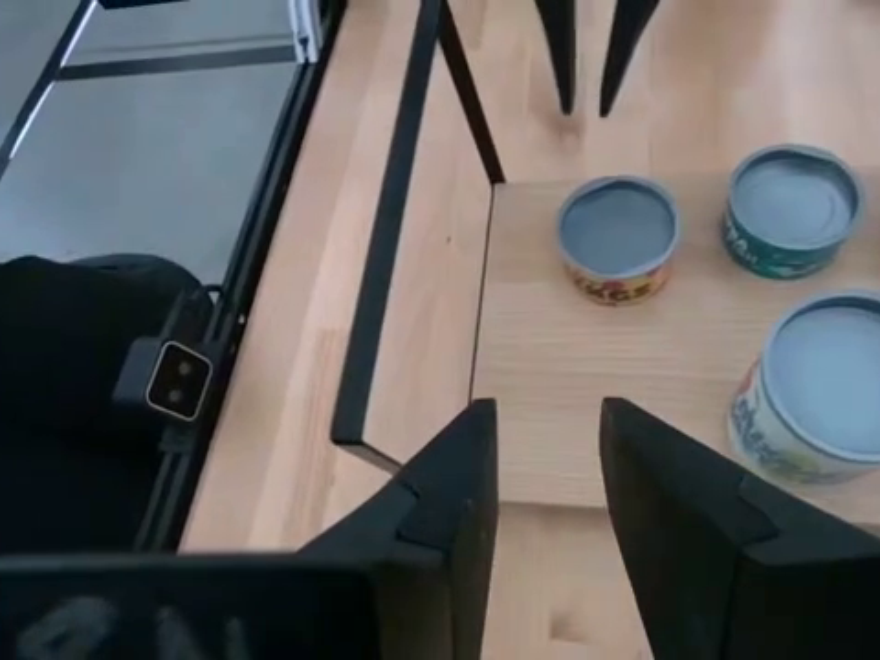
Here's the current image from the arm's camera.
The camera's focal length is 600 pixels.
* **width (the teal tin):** 0.063 metres
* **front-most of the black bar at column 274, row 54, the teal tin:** the teal tin
